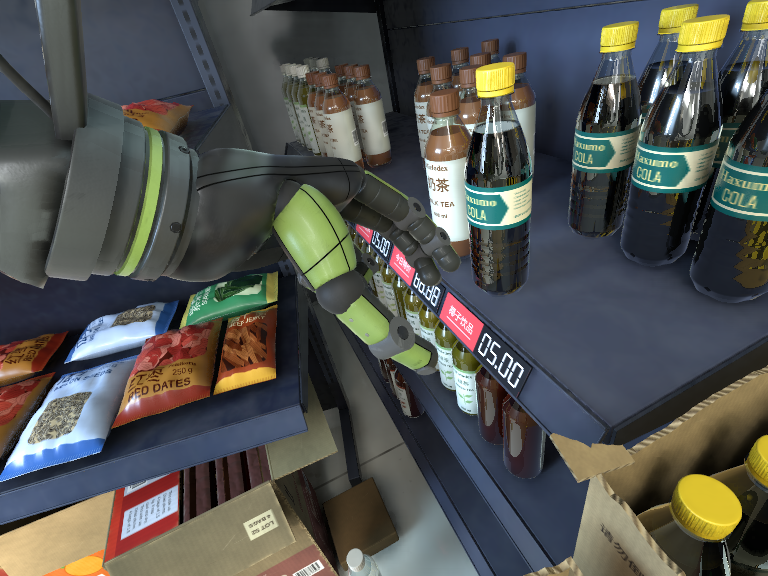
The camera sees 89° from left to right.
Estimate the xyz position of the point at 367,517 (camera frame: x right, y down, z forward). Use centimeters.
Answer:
(-3.9, 54.5, 93.0)

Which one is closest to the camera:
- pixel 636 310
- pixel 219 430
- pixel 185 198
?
pixel 185 198

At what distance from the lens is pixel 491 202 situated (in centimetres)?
36.8

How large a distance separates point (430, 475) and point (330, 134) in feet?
2.663

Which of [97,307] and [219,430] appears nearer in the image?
[219,430]

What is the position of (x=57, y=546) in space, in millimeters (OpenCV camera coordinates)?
(-624, 494, 749)

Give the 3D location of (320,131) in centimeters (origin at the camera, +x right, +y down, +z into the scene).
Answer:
(-14.8, -36.5, 91.4)

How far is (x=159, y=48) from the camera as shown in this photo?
0.646 m

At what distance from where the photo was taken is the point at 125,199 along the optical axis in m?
0.127

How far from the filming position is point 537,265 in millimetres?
475

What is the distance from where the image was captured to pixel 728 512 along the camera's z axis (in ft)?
0.758

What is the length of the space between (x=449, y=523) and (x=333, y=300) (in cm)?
95.3

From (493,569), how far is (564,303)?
2.063ft

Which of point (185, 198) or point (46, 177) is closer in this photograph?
point (46, 177)

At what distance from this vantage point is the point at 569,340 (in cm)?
37.1

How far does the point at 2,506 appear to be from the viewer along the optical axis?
0.564 meters

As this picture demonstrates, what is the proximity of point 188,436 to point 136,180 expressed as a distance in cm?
56.3

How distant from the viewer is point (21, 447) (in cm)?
57.7

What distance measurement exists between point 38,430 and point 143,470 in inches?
6.84

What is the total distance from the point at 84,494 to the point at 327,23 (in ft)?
4.559

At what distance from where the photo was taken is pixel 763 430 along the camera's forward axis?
1.201ft

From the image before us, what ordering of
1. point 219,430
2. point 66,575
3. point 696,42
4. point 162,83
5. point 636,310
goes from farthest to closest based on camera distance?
1. point 66,575
2. point 162,83
3. point 219,430
4. point 636,310
5. point 696,42

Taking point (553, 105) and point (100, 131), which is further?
point (553, 105)
